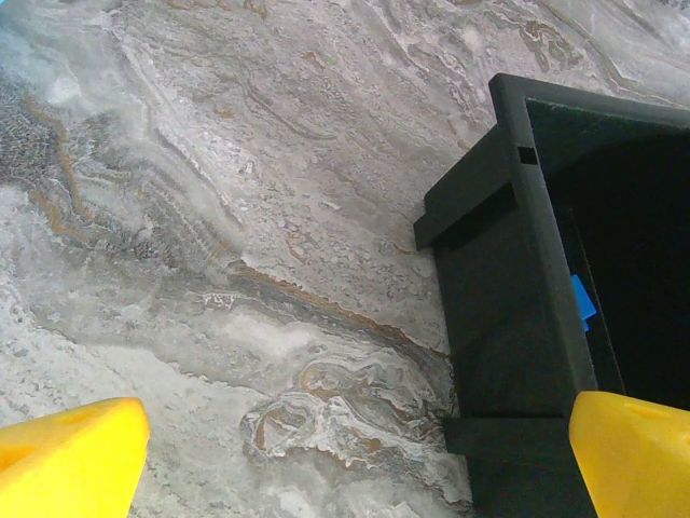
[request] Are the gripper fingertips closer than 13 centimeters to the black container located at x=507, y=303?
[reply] yep
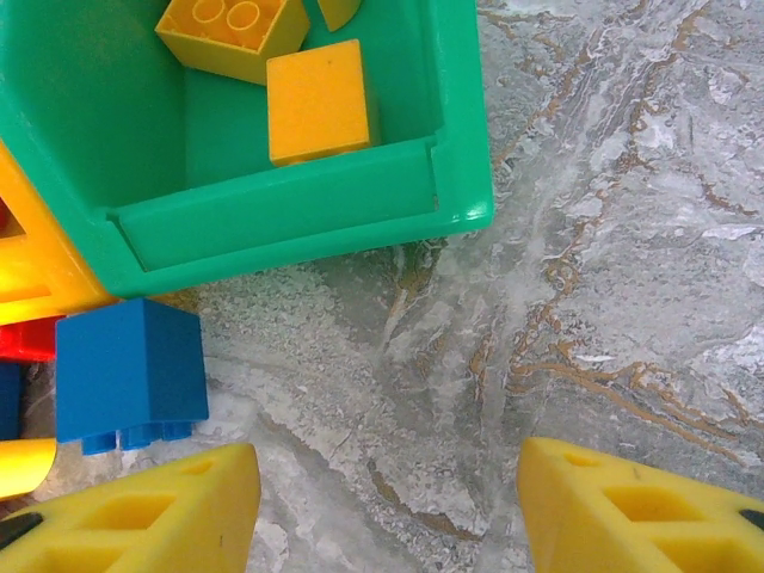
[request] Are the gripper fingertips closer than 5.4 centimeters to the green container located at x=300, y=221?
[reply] nope
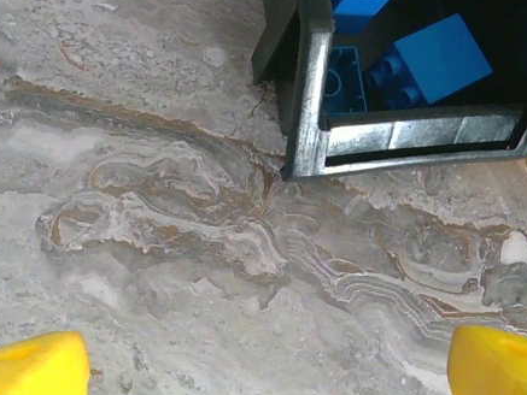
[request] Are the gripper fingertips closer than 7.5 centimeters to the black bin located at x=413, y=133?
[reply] nope
